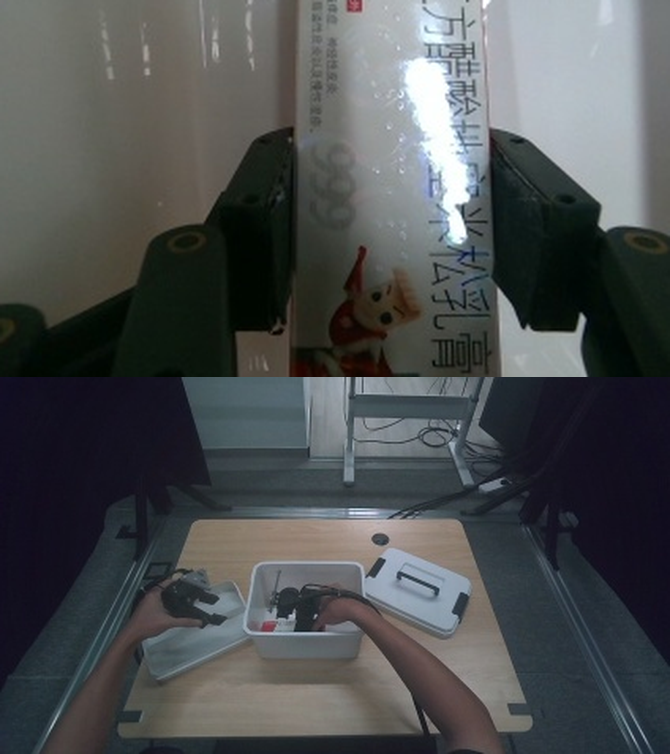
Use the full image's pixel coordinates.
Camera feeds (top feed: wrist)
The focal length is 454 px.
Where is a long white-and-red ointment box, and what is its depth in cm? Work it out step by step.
Position in the image: (392, 128)
Endpoints: (296, 138), (486, 137)
Span in pixels = sqrt((486 - 296)^2 + (138 - 137)^2) = 190 px
Real span ≈ 3.7 cm
Distance from the camera = focal length * real span / span in pixels = 454 * 3.7 / 190 = 8.8 cm
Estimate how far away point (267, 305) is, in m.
0.076
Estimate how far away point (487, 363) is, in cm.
8.2
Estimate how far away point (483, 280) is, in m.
0.085
